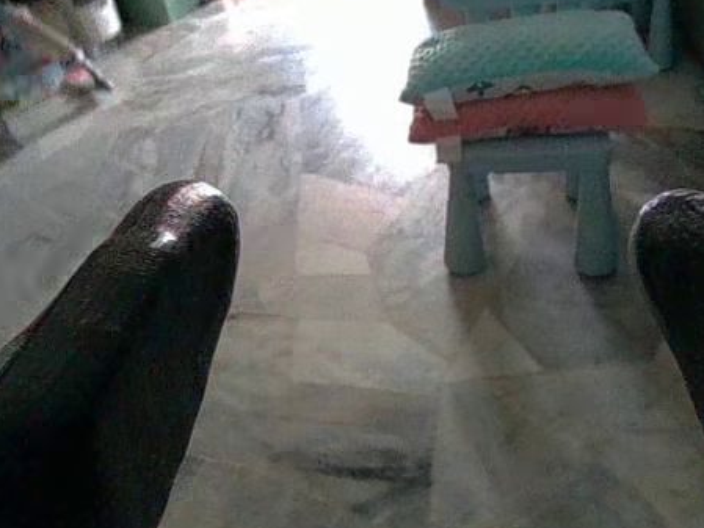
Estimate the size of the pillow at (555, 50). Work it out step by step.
Real size ≈ 40.7 cm
Edges: (409, 68), (640, 41)
Size in pixels = sqrt((640 - 409)^2 + (68 - 41)^2) = 233 px
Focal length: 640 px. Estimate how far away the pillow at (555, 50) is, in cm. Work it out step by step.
Distance from the camera = focal length * real size / size in pixels = 640 * 40.7 / 233 = 111.8 cm
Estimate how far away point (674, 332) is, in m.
0.096
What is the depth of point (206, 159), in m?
1.878
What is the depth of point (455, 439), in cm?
101.2
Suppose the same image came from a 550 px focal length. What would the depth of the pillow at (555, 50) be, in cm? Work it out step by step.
Distance from the camera = focal length * real size / size in pixels = 550 * 40.7 / 233 = 96.1 cm
